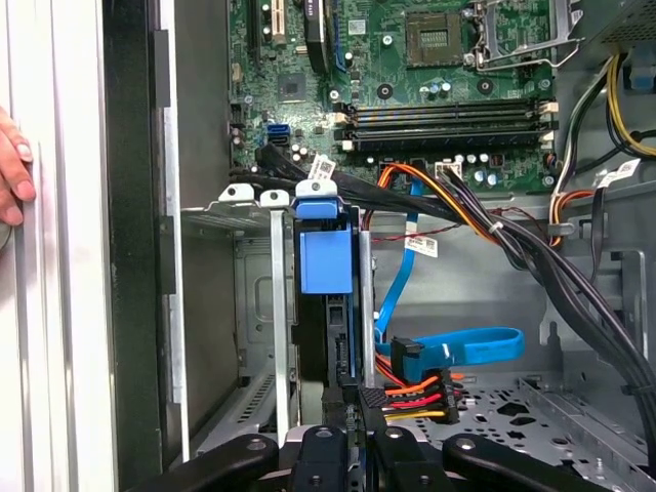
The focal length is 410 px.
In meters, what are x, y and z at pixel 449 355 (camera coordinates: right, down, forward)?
(0.057, 0.048, 0.187)

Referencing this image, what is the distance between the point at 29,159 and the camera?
34.2cm

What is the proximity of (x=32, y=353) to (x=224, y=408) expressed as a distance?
0.215 meters

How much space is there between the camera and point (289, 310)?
0.582ft

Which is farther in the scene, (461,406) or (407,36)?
(407,36)

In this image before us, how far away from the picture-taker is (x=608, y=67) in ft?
0.938

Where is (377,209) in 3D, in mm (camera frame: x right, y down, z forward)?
(33, -26, 257)

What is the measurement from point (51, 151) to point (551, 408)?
1.423 ft

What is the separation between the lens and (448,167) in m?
0.281

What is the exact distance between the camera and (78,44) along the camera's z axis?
0.346 m

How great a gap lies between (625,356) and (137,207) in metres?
0.229

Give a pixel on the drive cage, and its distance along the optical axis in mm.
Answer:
(279, 309), 175 mm

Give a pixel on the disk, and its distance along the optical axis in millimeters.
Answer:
(325, 261), 171 millimeters

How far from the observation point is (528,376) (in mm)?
318

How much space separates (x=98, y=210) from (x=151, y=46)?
223 mm

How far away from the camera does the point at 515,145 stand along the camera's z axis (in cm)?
30.3

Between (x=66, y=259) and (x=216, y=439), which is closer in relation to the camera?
(x=216, y=439)

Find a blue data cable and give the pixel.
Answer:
[461,347]

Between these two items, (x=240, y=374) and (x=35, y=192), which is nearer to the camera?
(x=240, y=374)

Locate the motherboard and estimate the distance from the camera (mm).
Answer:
(410, 72), 308 mm

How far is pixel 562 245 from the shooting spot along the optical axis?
277 mm
